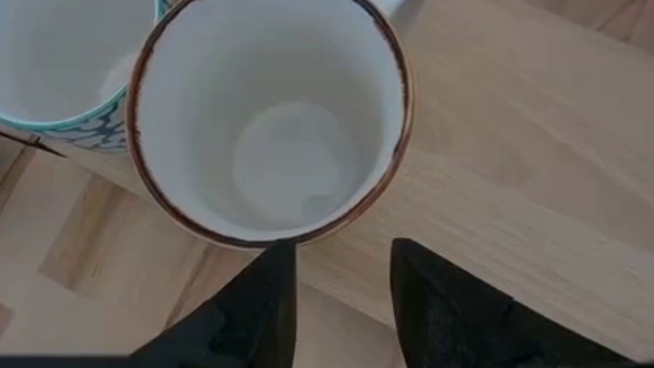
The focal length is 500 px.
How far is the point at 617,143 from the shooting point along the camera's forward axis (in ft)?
0.906

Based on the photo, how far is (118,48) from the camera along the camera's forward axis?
26.9 cm

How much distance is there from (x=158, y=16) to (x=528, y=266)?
21.7 cm

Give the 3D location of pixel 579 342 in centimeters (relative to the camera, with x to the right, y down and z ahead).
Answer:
(3.2, 2.0, 6.5)

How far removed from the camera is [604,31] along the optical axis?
0.330m

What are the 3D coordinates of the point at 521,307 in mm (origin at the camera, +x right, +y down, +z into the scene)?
(29, 18, 75)

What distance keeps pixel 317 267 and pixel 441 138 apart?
0.323ft

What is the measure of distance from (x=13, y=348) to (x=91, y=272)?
0.069m

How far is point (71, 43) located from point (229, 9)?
11.4 centimetres

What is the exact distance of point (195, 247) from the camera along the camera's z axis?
31.3cm

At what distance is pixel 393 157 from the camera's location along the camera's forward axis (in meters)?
0.153

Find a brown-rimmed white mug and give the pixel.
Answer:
[267,105]

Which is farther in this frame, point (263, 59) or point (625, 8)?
point (625, 8)

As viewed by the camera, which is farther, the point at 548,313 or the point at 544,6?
the point at 544,6

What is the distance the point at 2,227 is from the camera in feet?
1.038

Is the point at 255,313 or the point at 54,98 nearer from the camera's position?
the point at 255,313

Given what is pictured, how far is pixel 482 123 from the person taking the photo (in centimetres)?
27.8

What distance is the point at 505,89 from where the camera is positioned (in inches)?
11.05
